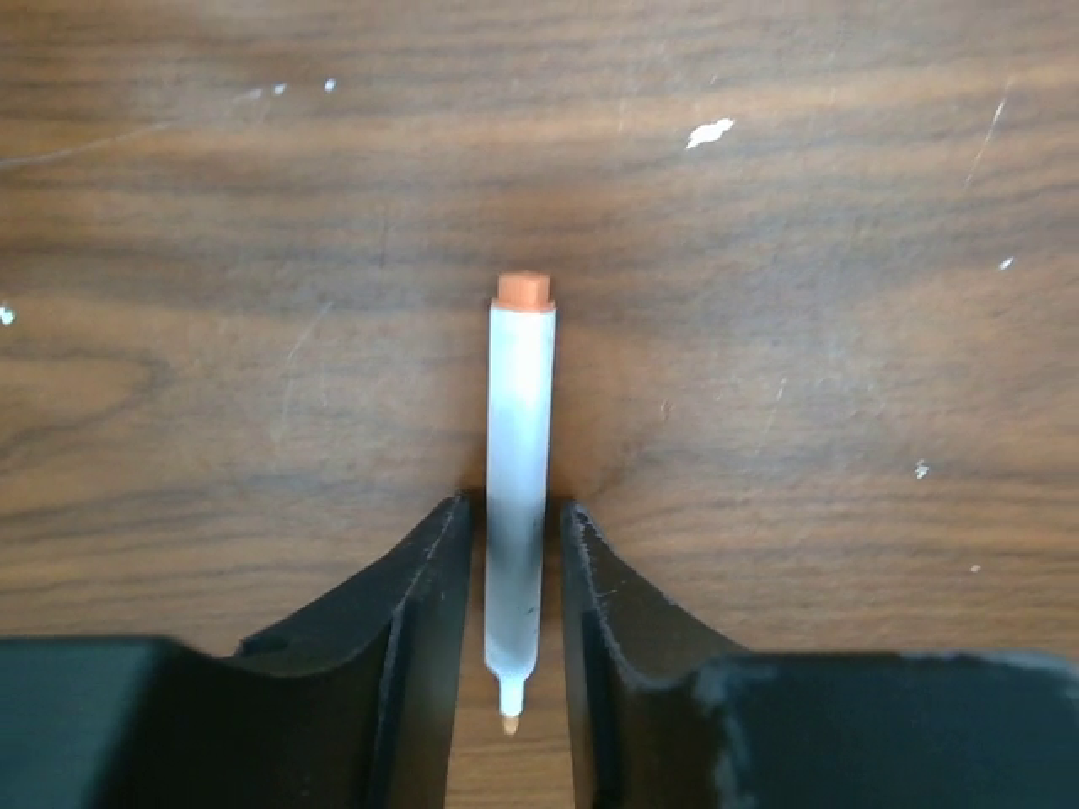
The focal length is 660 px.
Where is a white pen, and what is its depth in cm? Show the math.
Location: (523, 310)
Opposite edges: (487, 502), (544, 505)
Apparent size = sqrt((544 - 487)^2 + (505 - 502)^2) = 57 px
Real size: about 1.2 cm
Distance = focal length * real size / apparent size = 660 * 1.2 / 57 = 13.9 cm
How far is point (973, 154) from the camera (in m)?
0.127
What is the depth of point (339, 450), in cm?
14.6
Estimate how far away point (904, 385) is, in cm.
14.1
